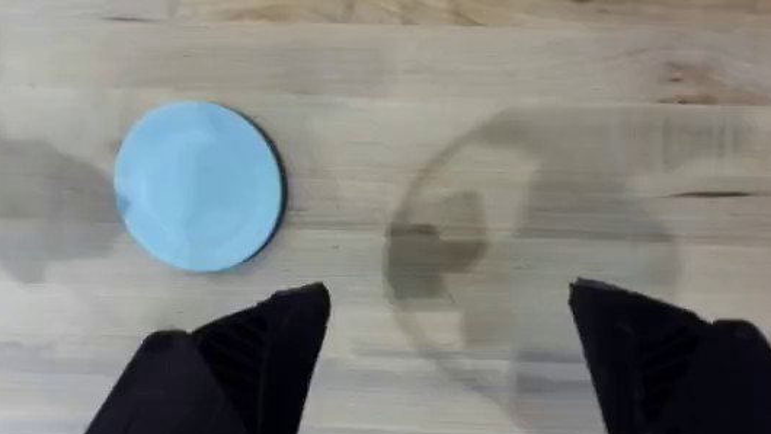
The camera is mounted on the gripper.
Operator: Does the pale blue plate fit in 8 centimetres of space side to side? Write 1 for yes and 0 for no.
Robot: 0
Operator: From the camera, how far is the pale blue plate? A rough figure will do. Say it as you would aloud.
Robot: thirty-six centimetres
